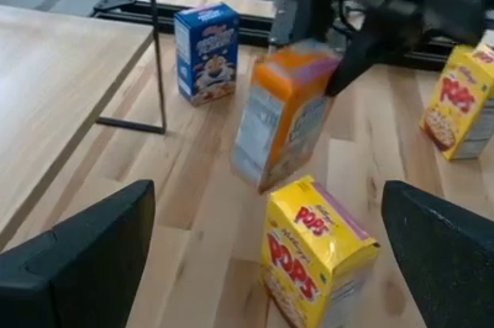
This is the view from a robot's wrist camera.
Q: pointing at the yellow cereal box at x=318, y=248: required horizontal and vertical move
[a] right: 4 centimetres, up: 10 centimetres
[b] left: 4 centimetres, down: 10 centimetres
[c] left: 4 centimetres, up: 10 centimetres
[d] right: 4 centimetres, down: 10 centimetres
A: d
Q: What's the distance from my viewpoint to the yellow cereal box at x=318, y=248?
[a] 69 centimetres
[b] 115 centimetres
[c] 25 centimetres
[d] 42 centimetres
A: c
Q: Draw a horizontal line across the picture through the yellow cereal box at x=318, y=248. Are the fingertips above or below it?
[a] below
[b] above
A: b
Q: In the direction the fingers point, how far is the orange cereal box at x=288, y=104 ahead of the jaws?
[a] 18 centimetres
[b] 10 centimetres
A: a
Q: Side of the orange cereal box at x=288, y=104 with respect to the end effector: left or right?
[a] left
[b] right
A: b
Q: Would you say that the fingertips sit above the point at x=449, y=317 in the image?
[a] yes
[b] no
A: a
